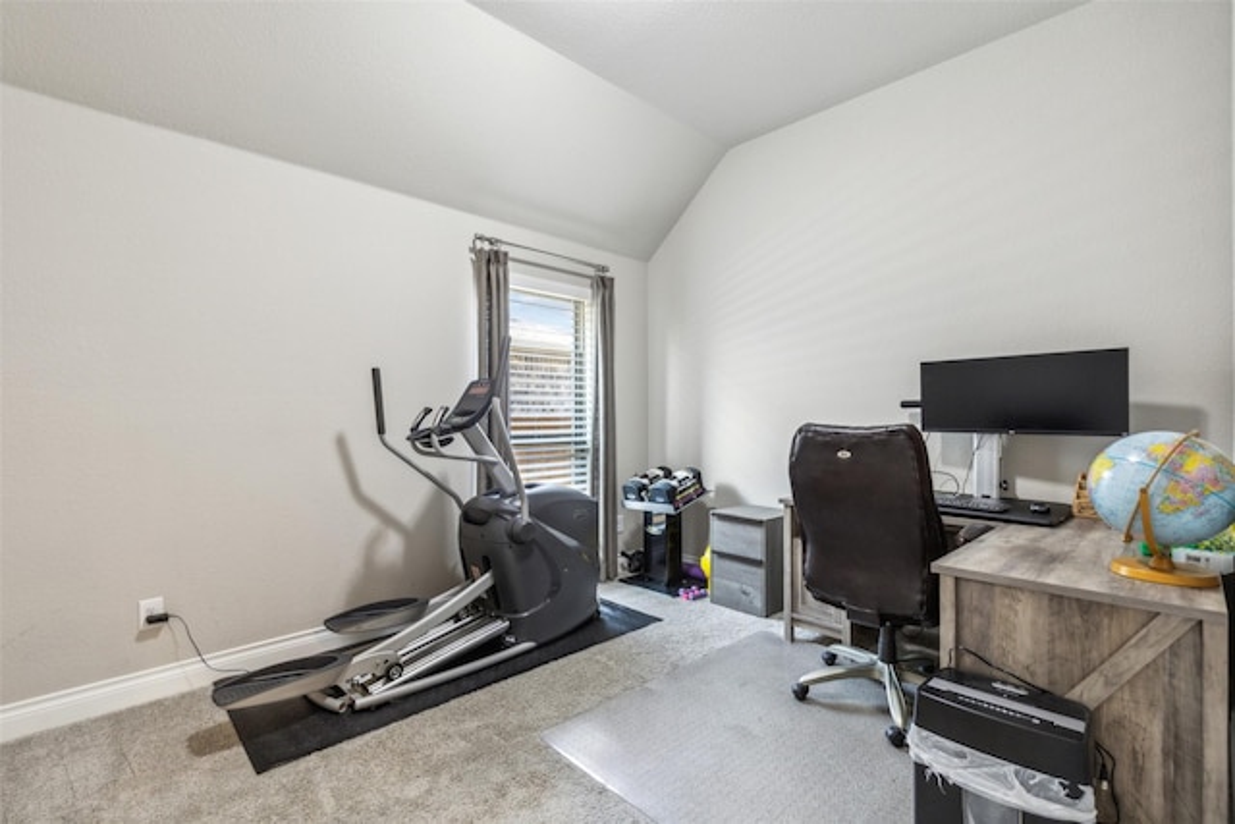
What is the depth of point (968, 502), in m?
2.458
